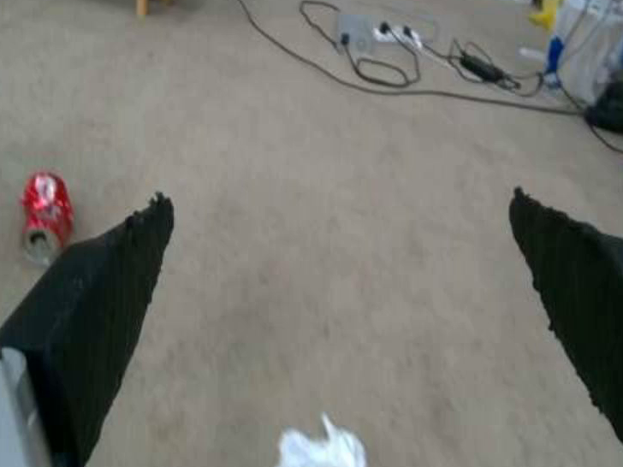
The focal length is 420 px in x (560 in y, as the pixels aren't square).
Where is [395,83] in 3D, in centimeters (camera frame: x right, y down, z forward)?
(29.6, -39.6, 145.2)

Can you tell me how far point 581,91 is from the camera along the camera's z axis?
1679 millimetres

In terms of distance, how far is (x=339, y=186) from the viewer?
94.0 centimetres

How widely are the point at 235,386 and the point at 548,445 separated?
442 millimetres

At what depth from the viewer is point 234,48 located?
1379mm

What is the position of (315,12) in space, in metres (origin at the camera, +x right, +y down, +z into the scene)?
(0.018, -0.753, 1.865)

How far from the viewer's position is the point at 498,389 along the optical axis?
2.106 feet

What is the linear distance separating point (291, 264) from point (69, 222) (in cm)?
36.9

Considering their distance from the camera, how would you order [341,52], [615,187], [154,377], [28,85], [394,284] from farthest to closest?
[341,52]
[615,187]
[28,85]
[394,284]
[154,377]

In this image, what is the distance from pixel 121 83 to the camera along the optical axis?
107.4cm

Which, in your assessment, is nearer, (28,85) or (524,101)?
(28,85)

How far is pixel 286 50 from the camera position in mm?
1432

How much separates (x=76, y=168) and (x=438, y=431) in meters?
0.735

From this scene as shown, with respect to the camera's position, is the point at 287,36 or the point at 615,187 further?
the point at 287,36

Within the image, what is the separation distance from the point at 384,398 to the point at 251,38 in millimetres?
1182

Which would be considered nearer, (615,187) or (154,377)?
(154,377)

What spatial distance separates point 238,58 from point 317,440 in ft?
3.407

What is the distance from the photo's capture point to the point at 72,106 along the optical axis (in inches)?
37.56

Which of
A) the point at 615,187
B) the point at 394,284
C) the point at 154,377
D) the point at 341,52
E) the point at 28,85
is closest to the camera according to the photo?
the point at 154,377

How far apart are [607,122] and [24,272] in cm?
179.9

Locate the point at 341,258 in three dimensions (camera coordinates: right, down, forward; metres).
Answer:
(0.055, 0.034, 0.776)

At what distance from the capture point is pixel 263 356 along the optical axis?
603mm

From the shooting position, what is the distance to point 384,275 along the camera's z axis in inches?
30.28
